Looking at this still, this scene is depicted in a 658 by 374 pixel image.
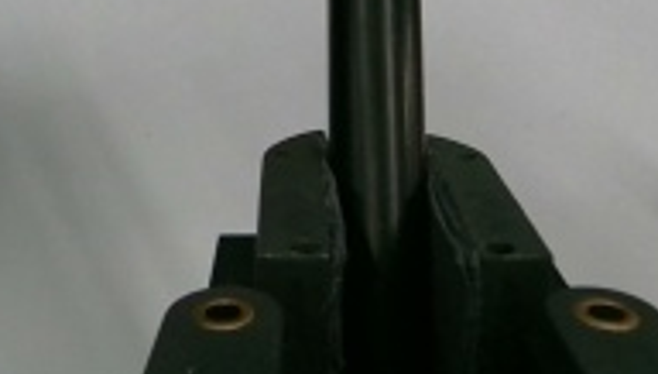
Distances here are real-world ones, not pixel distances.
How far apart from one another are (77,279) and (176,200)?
4.1 cm

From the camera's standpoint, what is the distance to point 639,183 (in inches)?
10.72

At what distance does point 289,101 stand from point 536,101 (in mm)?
98

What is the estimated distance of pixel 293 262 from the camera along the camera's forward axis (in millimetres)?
73

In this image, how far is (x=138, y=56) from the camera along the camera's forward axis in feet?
0.929

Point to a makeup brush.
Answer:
[375, 166]

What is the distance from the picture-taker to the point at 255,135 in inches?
10.37

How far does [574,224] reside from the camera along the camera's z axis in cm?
25.5

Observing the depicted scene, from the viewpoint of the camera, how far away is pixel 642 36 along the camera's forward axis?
1.093 feet

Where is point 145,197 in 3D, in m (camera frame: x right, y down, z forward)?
(-0.059, 0.003, 0.240)

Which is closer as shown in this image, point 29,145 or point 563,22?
point 29,145

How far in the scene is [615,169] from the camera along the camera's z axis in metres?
0.275

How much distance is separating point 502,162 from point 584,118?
47mm

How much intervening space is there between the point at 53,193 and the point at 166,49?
0.080 metres

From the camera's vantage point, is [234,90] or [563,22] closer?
[234,90]

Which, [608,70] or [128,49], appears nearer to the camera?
[128,49]

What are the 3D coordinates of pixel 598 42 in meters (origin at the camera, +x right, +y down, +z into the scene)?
(0.117, -0.063, 0.325)

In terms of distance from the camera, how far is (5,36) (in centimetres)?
28.1
